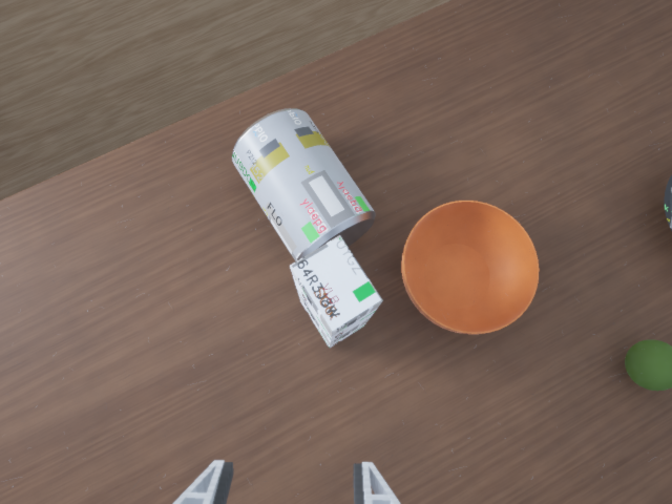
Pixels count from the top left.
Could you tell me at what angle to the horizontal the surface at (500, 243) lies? about 51°
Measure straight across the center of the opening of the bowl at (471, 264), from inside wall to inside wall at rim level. about 10.3 centimetres
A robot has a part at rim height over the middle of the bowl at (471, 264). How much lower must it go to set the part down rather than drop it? about 4.2 centimetres
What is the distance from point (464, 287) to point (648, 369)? about 14.9 centimetres
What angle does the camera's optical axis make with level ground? about 76°
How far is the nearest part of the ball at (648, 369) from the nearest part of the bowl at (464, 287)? about 9.6 centimetres
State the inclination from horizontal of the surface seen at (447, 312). about 37°
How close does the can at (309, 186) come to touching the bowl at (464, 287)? about 3.0 centimetres
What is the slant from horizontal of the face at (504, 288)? about 43°
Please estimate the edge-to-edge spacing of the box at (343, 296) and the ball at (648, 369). about 21.1 centimetres
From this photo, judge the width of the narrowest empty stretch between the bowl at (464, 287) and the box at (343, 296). about 3.8 centimetres
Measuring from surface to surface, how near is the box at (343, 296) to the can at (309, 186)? about 1.8 centimetres
